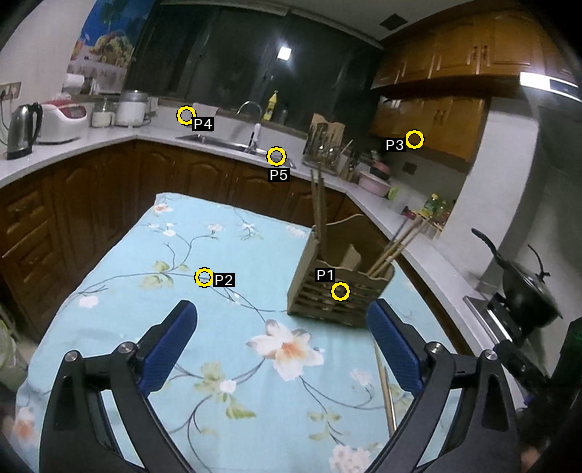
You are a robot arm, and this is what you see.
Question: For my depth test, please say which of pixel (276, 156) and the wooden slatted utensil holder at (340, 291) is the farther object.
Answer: Pixel (276, 156).

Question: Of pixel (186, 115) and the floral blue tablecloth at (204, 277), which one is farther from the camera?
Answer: Pixel (186, 115).

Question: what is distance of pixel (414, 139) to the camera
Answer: 112.5 cm.

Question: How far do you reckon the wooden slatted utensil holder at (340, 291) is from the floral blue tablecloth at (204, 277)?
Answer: 23.4 cm.

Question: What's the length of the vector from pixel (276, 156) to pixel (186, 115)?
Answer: 86.6 cm.

